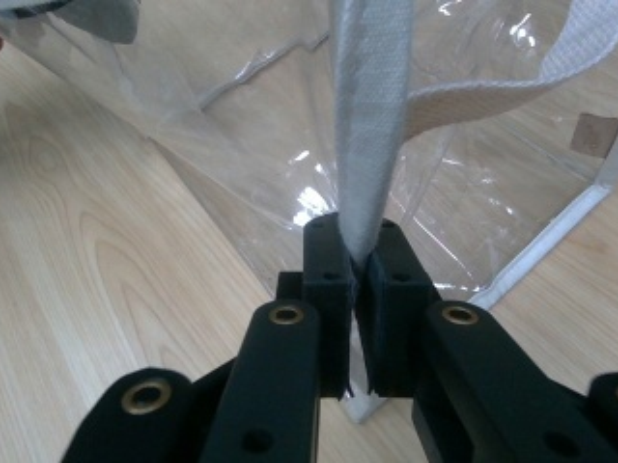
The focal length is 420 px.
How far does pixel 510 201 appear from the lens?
0.259 m

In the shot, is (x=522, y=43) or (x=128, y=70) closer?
(x=522, y=43)

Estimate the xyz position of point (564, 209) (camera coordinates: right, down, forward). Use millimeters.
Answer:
(154, -13, 252)

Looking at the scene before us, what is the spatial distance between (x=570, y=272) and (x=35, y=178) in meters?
0.357

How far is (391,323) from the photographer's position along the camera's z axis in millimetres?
79

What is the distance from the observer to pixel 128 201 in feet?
0.934

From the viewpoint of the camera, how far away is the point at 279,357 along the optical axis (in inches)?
2.48

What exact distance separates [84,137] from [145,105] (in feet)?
0.179

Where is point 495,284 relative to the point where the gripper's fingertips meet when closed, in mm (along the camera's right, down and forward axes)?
(95, 23, 120)

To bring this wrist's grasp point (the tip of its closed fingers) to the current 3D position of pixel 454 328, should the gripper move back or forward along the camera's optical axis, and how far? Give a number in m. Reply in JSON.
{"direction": "back", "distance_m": 0.042}

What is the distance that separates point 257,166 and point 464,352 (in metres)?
0.245

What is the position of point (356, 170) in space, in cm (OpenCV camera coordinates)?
(0.9, -1.2, 8.4)

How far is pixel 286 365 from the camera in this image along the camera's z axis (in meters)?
0.061

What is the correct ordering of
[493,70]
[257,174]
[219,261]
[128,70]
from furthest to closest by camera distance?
[128,70], [493,70], [257,174], [219,261]

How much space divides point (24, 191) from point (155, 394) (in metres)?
0.303

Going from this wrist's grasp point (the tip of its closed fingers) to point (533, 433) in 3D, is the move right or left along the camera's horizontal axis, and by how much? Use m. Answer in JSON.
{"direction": "right", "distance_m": 0.018}

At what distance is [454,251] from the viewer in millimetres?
244

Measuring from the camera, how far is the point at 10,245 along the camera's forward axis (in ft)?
0.899

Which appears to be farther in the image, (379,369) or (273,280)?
(273,280)

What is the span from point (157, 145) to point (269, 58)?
0.120m

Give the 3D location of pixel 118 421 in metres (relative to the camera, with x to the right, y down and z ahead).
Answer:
(-0.024, 0.024, 0.053)

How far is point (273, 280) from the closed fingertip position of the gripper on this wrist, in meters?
0.138

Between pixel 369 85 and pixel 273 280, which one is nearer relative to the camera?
pixel 369 85

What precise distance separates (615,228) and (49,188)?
0.369 meters

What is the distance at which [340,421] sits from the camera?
20.4cm

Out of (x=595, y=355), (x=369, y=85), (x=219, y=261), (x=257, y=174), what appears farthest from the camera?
(x=257, y=174)

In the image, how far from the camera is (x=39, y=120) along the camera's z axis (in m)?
0.335
